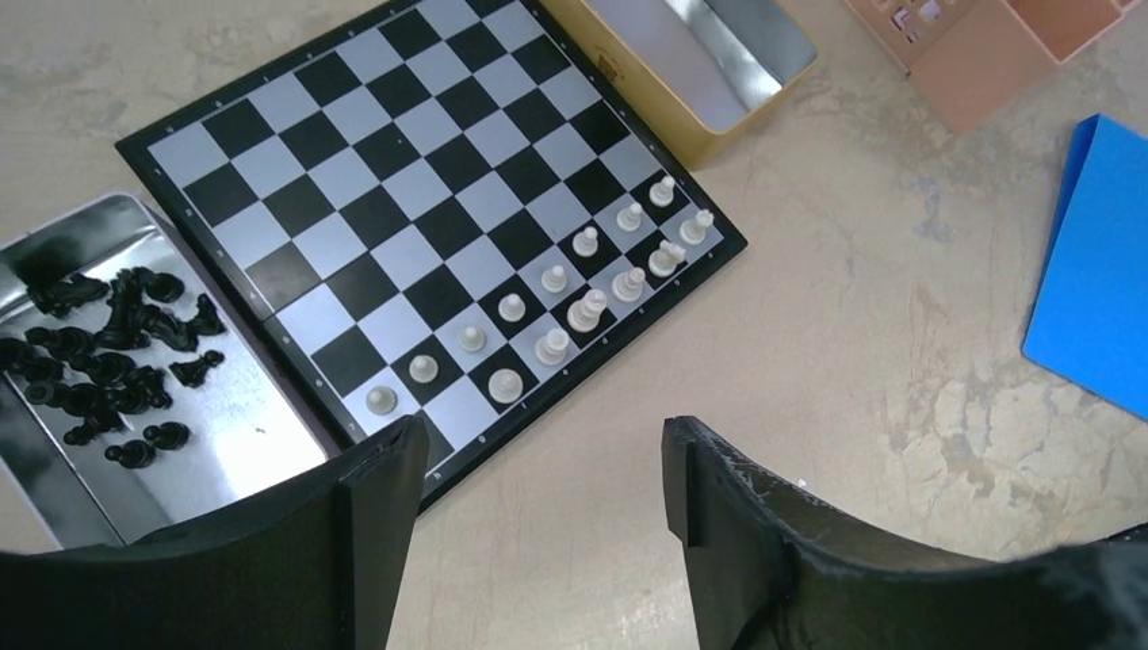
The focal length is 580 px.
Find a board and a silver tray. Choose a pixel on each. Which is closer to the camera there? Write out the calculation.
Board: pixel (406, 176), depth ≈ 36.5 cm
Silver tray: pixel (237, 447), depth ≈ 32.7 cm
Compare the depths: 32.7 < 36.5
Closer to the camera: silver tray
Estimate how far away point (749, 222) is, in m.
0.419
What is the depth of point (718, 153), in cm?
41.3
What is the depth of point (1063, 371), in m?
0.434
